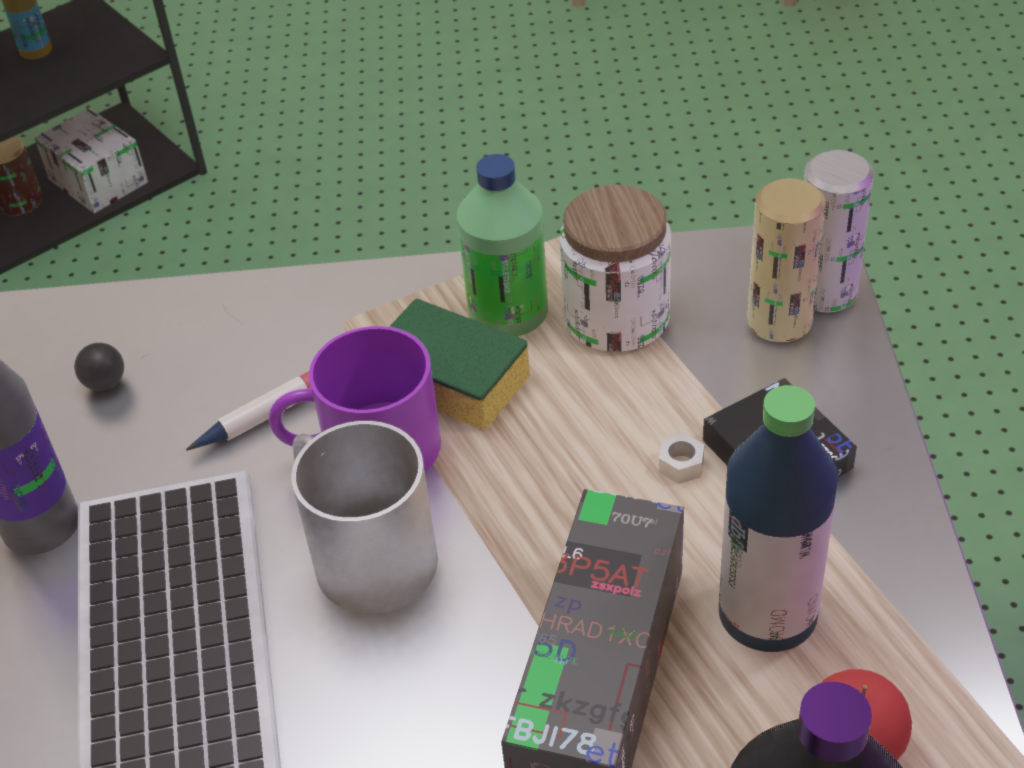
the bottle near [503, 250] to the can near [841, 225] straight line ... 266 mm.
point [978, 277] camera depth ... 2181 mm.
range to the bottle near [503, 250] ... 1187 mm.
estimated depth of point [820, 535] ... 948 mm.
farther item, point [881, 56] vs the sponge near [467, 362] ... Point [881, 56].
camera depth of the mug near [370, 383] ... 1190 mm.
